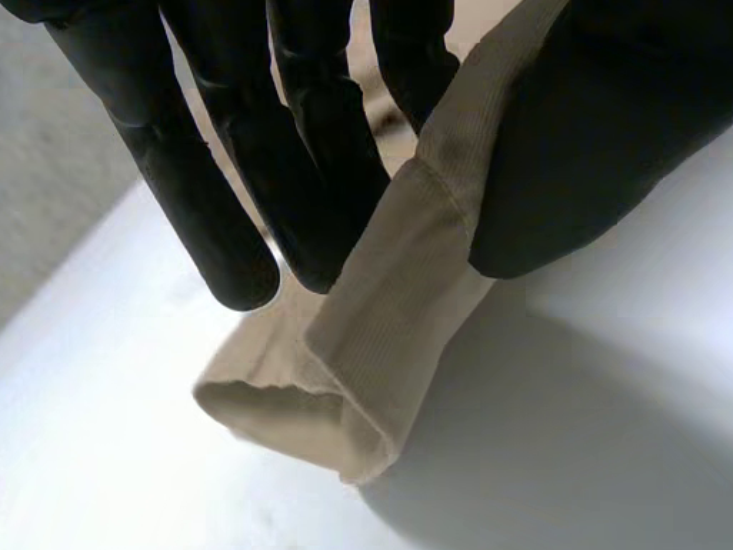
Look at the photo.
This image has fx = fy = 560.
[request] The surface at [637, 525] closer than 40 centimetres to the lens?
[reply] Yes.
